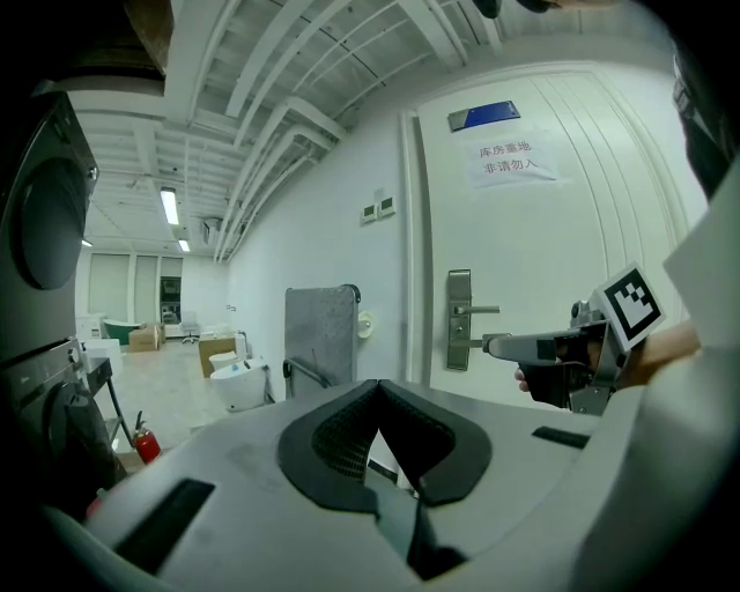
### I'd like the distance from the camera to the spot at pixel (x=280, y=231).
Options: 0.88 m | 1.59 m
1.59 m

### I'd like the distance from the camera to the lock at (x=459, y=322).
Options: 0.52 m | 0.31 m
0.52 m

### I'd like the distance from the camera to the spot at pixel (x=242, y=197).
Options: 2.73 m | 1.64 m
1.64 m

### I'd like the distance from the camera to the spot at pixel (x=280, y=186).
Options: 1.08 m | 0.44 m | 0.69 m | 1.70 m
1.70 m

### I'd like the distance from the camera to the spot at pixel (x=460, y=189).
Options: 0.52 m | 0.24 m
0.52 m

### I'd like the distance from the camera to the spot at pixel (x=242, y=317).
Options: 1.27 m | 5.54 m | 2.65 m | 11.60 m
2.65 m

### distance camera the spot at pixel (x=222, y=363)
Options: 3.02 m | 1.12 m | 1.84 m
1.84 m

